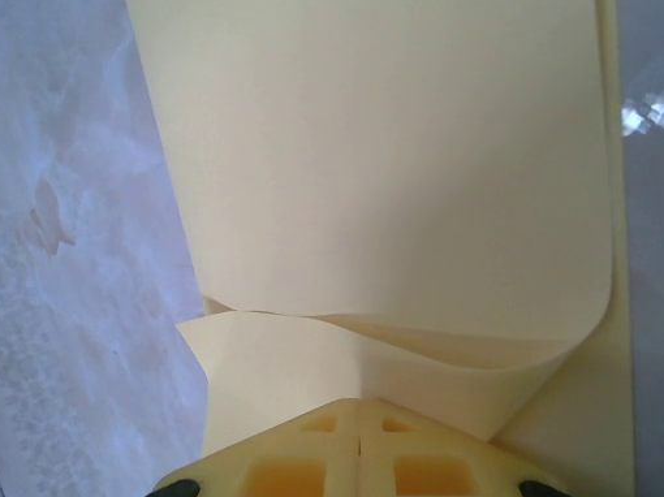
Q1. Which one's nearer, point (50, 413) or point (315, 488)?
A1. point (315, 488)

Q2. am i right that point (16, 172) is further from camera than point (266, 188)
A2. yep

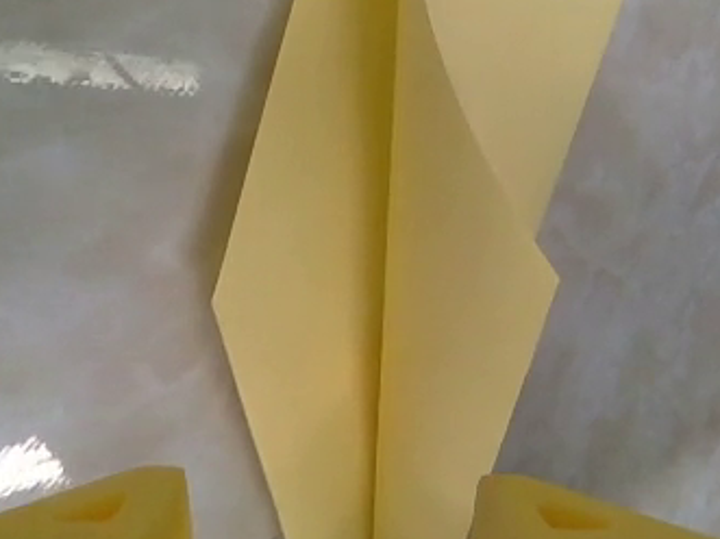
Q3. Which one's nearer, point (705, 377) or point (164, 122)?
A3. point (164, 122)

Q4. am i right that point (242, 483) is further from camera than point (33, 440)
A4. yep

